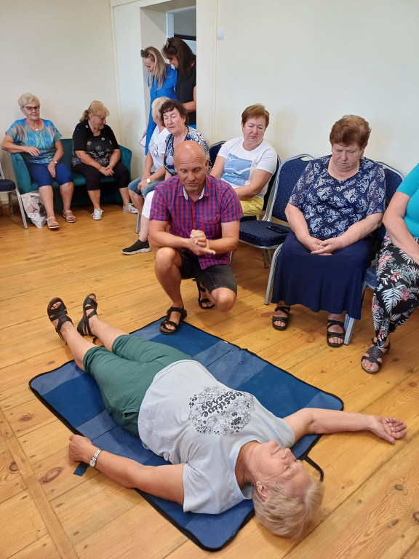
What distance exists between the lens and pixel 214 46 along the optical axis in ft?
11.9

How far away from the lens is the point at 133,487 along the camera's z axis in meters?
1.42

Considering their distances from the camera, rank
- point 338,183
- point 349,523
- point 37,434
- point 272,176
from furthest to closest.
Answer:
point 272,176 > point 338,183 > point 37,434 > point 349,523

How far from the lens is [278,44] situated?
3127 mm

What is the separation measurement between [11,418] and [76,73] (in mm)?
4495

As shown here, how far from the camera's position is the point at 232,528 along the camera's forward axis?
1.32 meters

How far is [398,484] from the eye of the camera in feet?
4.91

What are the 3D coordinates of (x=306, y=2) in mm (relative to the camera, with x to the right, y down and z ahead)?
(711, -2025, 2867)

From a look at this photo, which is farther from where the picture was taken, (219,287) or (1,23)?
(1,23)

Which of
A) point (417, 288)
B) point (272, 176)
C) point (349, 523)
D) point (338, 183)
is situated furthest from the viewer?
point (272, 176)

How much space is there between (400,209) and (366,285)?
0.46 metres

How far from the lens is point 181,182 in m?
2.20

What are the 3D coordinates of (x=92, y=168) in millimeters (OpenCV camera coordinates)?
(-1330, -1264, 4465)

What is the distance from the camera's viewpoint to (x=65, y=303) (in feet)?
8.80

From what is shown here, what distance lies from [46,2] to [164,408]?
4953 mm

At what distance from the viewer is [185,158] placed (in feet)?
6.74

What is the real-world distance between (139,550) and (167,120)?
282 cm

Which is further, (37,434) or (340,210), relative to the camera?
(340,210)

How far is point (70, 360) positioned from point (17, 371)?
26cm

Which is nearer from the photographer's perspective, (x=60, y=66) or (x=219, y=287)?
(x=219, y=287)

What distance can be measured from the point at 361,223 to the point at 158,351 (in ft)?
4.71

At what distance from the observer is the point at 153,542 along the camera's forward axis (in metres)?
1.29

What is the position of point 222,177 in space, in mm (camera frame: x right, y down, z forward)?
(110, -837, 3209)
